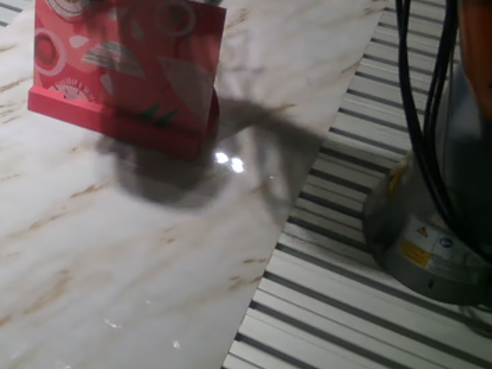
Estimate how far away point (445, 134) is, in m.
0.685
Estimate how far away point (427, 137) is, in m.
0.703
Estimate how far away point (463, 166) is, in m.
0.669
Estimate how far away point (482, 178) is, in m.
0.659
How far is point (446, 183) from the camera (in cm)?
68.1
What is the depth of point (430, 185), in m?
0.701
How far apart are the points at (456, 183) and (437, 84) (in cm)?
11.6
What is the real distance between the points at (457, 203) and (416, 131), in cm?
9.2
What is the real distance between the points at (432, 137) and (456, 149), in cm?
3.0
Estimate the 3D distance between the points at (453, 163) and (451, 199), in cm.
4.1
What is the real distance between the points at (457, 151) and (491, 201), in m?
0.060
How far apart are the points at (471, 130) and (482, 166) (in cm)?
3.9
